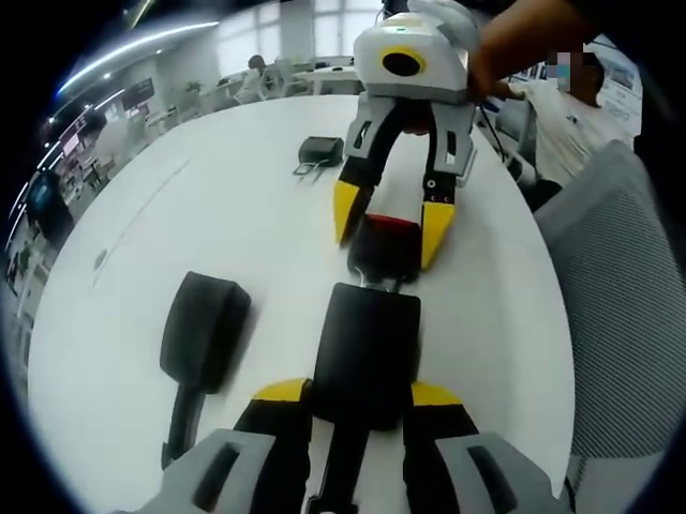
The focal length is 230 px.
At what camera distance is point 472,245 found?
18.6 centimetres

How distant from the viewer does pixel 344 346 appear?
0.390ft

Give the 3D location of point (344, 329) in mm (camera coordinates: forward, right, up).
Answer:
(124, -5, -28)

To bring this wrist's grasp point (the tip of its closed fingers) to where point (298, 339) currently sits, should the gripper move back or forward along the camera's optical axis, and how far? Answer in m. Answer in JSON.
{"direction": "forward", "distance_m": 0.022}

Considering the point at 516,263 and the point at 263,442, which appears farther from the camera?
the point at 516,263

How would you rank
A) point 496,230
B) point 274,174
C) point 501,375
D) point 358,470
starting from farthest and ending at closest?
point 274,174 → point 496,230 → point 501,375 → point 358,470

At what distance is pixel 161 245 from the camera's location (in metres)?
0.18

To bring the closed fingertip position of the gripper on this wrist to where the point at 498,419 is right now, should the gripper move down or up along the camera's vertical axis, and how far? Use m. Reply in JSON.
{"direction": "down", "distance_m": 0.034}

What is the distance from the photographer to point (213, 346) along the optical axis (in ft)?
0.38

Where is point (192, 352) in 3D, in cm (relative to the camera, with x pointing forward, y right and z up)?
(10.7, -9.6, -4.5)

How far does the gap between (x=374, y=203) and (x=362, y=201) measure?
3.7cm

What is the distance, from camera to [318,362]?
0.387ft

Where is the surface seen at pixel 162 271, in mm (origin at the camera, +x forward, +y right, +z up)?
(163, -184, 7)

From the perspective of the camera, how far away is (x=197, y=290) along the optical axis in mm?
123

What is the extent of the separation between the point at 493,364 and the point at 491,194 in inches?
8.46

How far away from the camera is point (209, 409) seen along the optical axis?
0.351ft

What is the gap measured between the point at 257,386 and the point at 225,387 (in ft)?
0.08

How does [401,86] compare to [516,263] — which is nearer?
[401,86]

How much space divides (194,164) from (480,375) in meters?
0.47

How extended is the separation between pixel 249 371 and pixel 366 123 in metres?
0.20

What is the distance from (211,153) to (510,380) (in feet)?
1.64

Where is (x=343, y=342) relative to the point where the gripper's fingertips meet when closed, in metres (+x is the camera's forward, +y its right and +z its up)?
(0.005, -0.009, 0.024)

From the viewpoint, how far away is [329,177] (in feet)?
0.78

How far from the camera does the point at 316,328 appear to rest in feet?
0.47

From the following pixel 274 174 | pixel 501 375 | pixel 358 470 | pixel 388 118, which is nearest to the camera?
pixel 358 470

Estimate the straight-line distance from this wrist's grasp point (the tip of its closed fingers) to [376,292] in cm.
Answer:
5.4

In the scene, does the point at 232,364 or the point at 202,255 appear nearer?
the point at 232,364
